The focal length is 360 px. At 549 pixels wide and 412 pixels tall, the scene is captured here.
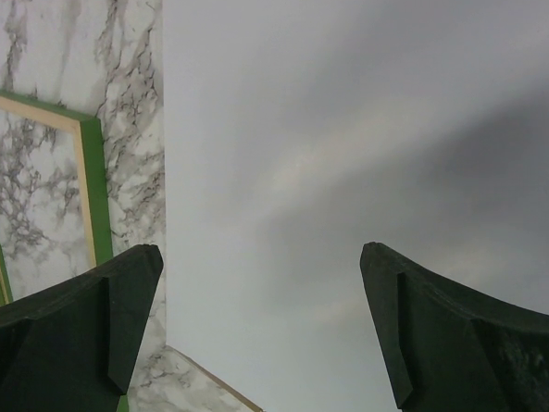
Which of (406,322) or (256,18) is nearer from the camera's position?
(406,322)

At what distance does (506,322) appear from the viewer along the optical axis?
0.066m

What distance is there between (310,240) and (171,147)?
13.3 cm

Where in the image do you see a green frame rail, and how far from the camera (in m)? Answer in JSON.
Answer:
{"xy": [93, 182], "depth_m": 0.346}

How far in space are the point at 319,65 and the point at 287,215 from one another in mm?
95

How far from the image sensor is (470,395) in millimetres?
69

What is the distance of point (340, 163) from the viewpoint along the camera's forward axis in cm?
20.8

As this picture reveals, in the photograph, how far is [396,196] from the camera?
0.194m

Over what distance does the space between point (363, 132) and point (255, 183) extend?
0.084 m

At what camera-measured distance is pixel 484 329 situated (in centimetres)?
6.4

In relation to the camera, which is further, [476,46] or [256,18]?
[256,18]

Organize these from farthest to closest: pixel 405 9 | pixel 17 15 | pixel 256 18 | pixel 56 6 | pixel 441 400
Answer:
pixel 17 15, pixel 56 6, pixel 256 18, pixel 405 9, pixel 441 400

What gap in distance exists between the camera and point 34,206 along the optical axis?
1.527ft

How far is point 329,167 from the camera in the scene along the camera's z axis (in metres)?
0.213

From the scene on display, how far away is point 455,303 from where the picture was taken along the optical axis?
0.082m

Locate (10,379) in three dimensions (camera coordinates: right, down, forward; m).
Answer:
(-0.049, 0.032, 0.066)

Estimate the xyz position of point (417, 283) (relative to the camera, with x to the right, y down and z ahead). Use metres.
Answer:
(0.038, 0.020, 0.095)

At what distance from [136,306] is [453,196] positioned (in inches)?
5.90
